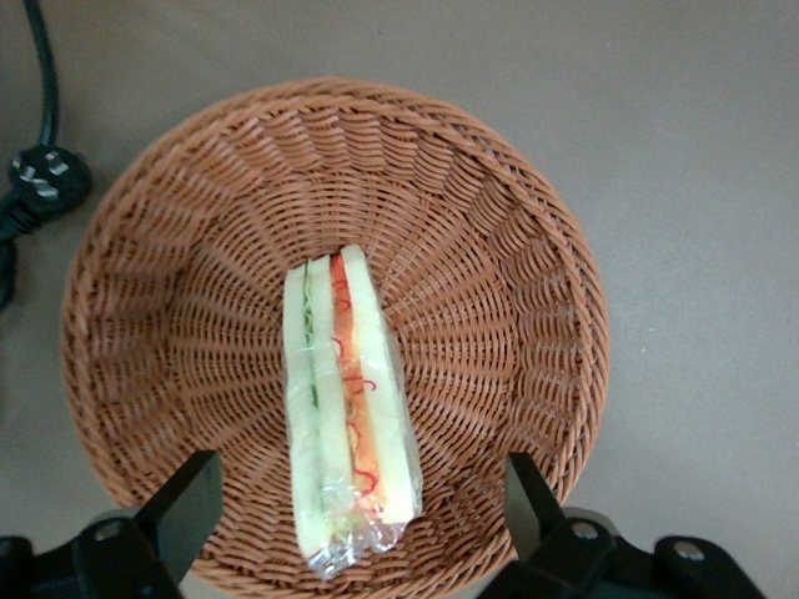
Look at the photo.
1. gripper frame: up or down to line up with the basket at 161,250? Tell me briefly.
It's up in the gripper's frame.
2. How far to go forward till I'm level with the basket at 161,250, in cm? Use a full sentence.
In the pointing direction, the distance still to close between the jaws and the basket at 161,250 is 12.7 cm.
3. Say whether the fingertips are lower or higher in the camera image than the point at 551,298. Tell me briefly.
The fingertips are lower in the camera image.
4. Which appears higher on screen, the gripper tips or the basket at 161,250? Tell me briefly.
In the photo, the basket at 161,250 appears higher than the gripper tips.
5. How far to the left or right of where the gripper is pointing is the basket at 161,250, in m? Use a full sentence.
Relative to the jaws, the side-to-side position of the basket at 161,250 is 0.126 m left.
